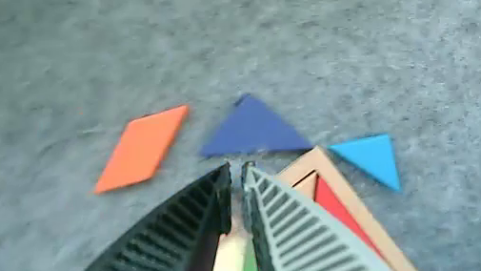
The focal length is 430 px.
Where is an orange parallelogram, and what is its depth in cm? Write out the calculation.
Location: (141, 148)
Opposite edges: (120, 138), (161, 160)
Apparent size = √((161 - 120)² + (160 - 138)²) = 47 px
True size ≈ 2.7 cm
Depth = focal length × true size / apparent size = 430 × 2.7 / 47 = 24.7 cm
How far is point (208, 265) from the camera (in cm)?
11.0
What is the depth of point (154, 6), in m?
0.252
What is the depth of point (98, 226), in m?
0.258
